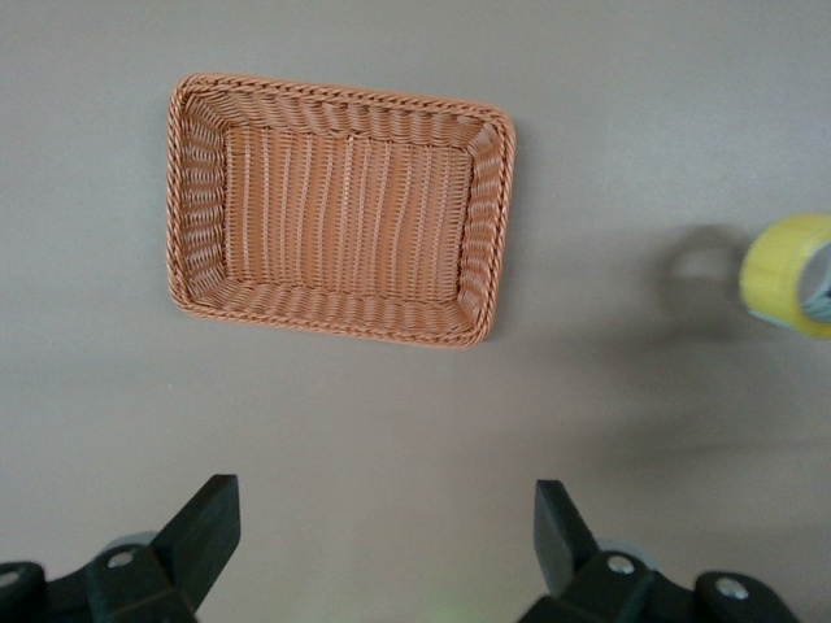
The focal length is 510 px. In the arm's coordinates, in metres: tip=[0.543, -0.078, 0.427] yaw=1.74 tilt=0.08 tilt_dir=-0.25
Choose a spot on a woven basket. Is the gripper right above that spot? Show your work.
Woven basket: at (342, 210)
Going straight down, the gripper lands at: (422, 314)
Gap right in the image ~ -0.089 m
Gap up in the image ~ 0.117 m
Image right, in the arm's axes = (cos(yaw), sin(yaw)) = (cos(1.74), sin(1.74)) = (-0.168, 0.986)
Image up, in the arm's axes = (-sin(yaw), cos(yaw)) = (-0.986, -0.168)
Move = gap right * image right + gap up * image up = -0.089 * (-0.168, 0.986) + 0.117 * (-0.986, -0.168) = (-0.100, -0.107) m
New position = tip + move = (0.543, -0.078) + (-0.100, -0.107) = (0.443, -0.185) m
Length of the move = sqrt((-0.100)**2 + (-0.107)**2) = 0.146 m
Lined up (within 0.02 m)? 0.146 >= 0.02, so no
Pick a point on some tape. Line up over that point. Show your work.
Tape: at (786, 266)
Going straight down, the gripper lands at: (422, 314)
Gap right in the image ~ 0.307 m
Gap up in the image ~ 0.057 m
Image right, in the arm's axes = (cos(yaw), sin(yaw)) = (cos(1.74), sin(1.74)) = (-0.168, 0.986)
Image up, in the arm's axes = (-sin(yaw), cos(yaw)) = (-0.986, -0.168)
Move = gap right * image right + gap up * image up = 0.307 * (-0.168, 0.986) + 0.057 * (-0.986, -0.168) = (-0.108, 0.293) m
New position = tip + move = (0.543, -0.078) + (-0.108, 0.293) = (0.435, 0.215) m
Length of the move = sqrt((-0.108)**2 + 0.293**2) = 0.312 m
Already lined up (within 0.02 m)? 0.312 >= 0.02, so no
